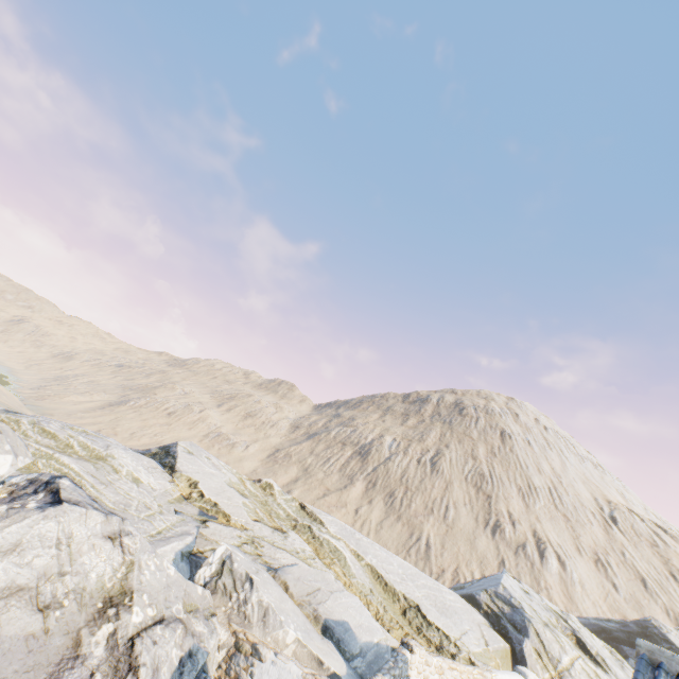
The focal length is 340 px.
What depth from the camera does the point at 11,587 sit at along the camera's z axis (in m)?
6.04

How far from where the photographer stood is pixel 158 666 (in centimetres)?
666

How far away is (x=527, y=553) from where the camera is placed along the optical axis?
1795 inches

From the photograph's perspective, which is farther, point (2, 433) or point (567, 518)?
point (567, 518)

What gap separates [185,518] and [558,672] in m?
20.3

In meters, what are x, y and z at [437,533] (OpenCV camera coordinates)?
(13.94, 27.50, 48.22)

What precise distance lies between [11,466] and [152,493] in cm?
838

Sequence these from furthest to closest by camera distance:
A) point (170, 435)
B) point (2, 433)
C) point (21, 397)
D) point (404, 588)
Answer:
point (21, 397) → point (170, 435) → point (404, 588) → point (2, 433)

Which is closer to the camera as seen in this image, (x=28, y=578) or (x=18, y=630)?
(x=18, y=630)

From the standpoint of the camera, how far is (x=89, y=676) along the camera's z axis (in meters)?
6.07

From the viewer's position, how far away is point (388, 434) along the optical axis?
75875 millimetres

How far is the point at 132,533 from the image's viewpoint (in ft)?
26.9

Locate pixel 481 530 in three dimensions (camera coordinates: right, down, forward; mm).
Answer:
(20638, 27903, 49469)

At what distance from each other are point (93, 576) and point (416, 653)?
10.8 meters

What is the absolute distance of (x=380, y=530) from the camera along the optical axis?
47969 millimetres

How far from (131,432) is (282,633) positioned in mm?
65813

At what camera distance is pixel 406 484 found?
58250 mm

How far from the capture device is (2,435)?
7.16m

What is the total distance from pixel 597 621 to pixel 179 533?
37.3 metres

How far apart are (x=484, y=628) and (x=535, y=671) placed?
8.55 ft

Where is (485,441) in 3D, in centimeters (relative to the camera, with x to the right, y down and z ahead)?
(3113, 2184, 7244)

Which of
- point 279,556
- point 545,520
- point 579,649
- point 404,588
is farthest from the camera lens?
point 545,520
